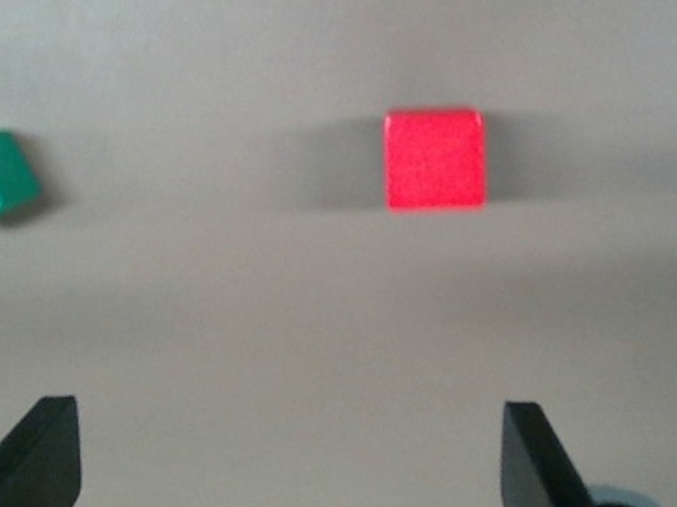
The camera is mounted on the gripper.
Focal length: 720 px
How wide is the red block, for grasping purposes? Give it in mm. I'd put it at 53 millimeters.
